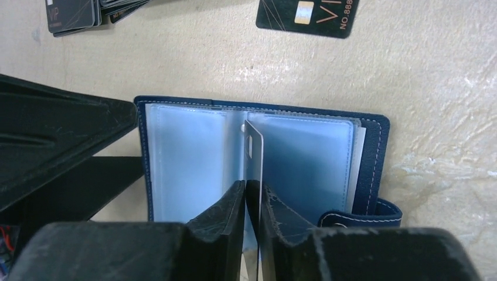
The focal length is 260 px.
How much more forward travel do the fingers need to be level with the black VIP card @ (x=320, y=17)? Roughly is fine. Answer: 5 centimetres
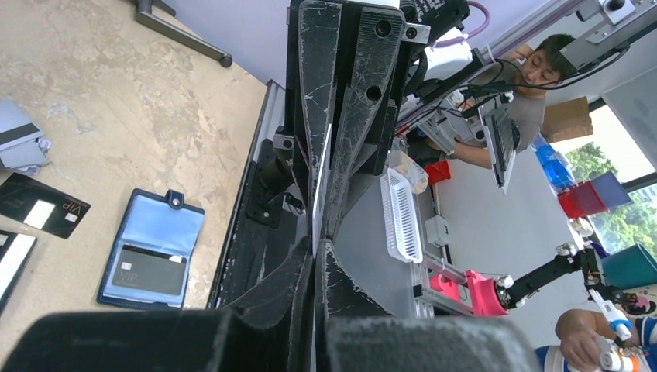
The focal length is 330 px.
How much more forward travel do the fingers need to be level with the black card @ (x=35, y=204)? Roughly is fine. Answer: 17 centimetres
